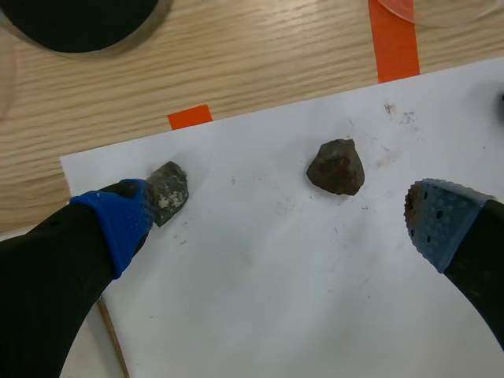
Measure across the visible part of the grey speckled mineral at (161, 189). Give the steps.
Physical size ≈ 2.0 cm
Endpoints: (150, 176), (180, 209)
Size in pixels = √((180 − 150)² + (209 − 176)²) = 45 px
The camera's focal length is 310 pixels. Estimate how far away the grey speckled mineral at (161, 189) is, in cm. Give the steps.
Distance = focal length × physical size ÷ size in pixels = 310 × 2.0 ÷ 45 = 13.8 cm
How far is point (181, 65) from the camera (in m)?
0.14
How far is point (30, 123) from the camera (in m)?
0.15
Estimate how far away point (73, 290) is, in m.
0.07
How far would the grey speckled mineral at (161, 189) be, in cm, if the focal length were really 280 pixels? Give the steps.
Distance = focal length × physical size ÷ size in pixels = 280 × 2.0 ÷ 45 = 12.4 cm
